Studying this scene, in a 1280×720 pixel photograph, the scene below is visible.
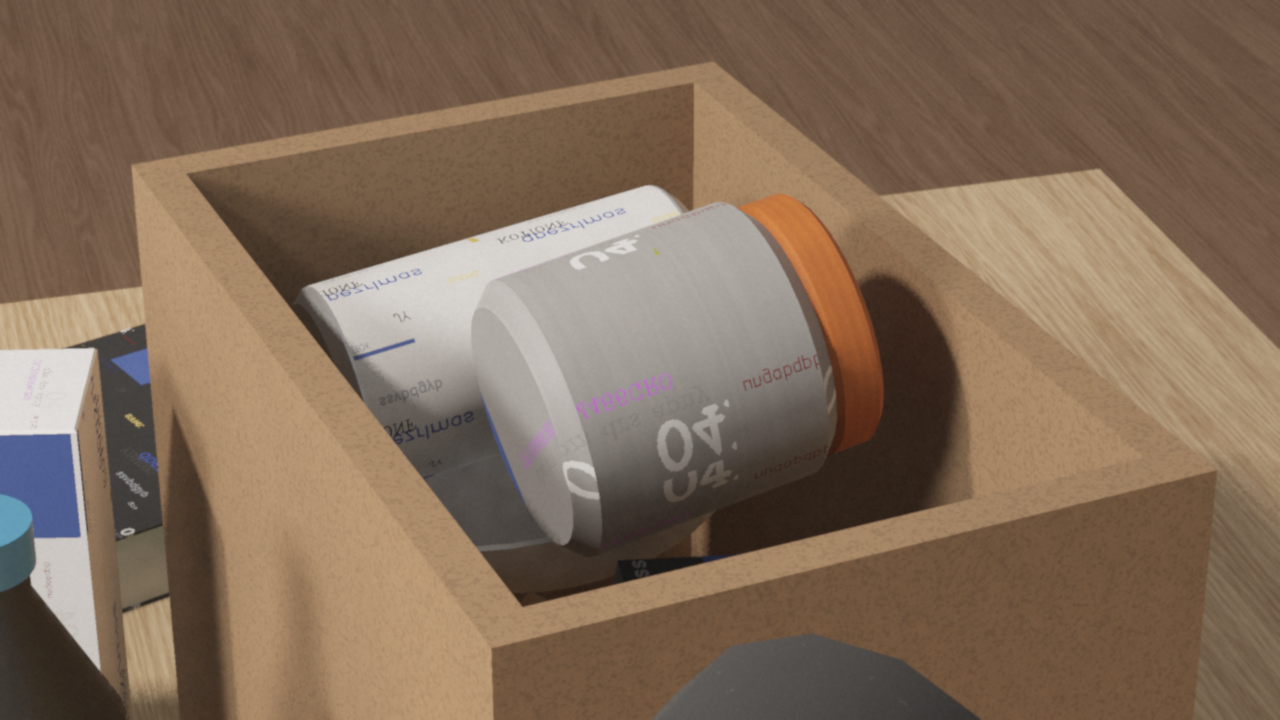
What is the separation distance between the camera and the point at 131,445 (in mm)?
1191

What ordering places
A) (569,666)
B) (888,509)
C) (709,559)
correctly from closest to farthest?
1. (569,666)
2. (709,559)
3. (888,509)

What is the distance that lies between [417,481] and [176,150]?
91.34 inches

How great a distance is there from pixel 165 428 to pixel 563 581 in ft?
0.51

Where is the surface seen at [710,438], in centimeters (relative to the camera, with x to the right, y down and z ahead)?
(1.9, 2.1, 84.9)

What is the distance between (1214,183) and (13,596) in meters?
2.32

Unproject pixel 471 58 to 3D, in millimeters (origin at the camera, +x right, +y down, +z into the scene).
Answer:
(-177, -317, 3272)

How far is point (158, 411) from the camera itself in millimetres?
998

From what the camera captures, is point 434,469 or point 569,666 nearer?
point 569,666

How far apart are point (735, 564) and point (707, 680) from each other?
26.1 centimetres

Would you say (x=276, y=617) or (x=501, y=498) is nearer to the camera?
(x=276, y=617)

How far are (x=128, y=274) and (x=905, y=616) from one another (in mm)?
2121

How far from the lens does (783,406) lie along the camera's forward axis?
2.803 feet

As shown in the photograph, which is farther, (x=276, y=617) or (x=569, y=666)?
(x=276, y=617)

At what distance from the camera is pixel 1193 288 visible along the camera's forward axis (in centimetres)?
137.8

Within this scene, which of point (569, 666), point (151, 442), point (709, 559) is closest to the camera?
point (569, 666)

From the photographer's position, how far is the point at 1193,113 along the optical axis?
3138 mm

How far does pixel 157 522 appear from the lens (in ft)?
3.74

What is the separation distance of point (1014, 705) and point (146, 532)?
437 millimetres

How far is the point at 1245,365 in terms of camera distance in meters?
1.31

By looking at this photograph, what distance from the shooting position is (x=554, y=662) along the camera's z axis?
733 millimetres

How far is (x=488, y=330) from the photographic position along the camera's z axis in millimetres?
870

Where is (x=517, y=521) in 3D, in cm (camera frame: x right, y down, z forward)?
(-3.9, 5.1, 98.3)
